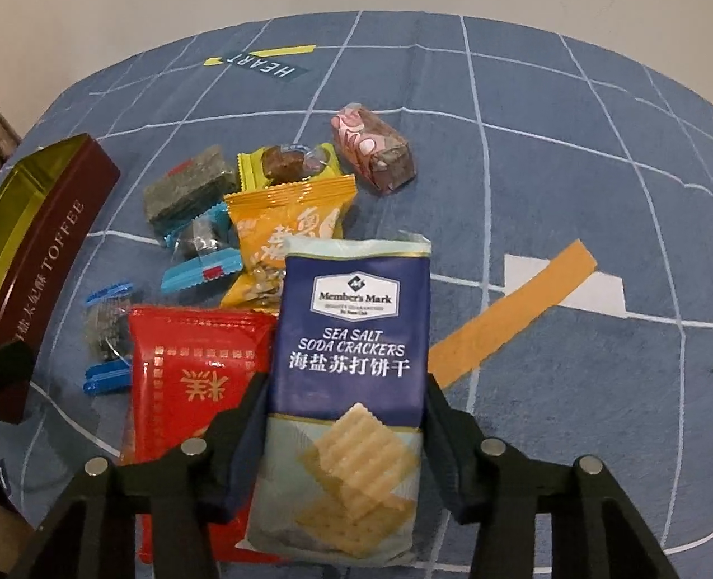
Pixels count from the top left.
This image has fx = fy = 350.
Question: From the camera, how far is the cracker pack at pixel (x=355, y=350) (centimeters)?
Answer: About 10.9 cm.

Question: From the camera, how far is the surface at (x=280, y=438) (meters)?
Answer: Looks like 0.098 m.

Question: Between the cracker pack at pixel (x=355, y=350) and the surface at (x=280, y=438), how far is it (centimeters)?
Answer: 3.7 cm or so.

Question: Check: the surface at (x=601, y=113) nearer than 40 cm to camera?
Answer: Yes

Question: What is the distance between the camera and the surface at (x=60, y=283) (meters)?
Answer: Close to 0.185 m.

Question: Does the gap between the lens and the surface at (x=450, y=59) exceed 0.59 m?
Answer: No

